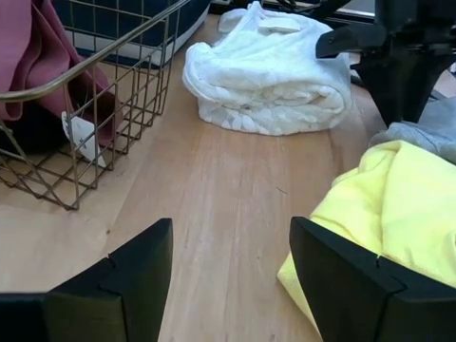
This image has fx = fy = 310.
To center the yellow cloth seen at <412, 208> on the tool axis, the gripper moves 13.1 centimeters to the right and 3.5 centimeters down.
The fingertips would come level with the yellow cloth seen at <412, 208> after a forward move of 8.8 centimeters.
